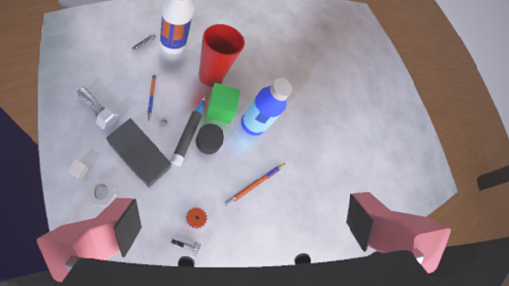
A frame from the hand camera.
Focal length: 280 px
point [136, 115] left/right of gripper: left
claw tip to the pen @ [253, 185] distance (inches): 13.1
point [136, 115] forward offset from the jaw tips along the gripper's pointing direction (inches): 13.1
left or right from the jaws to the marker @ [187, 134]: left
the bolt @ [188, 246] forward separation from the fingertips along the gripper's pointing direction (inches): 8.7
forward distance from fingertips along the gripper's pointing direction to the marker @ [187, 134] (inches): 12.6
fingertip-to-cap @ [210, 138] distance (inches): 12.8
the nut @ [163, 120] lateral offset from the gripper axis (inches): left 5.1
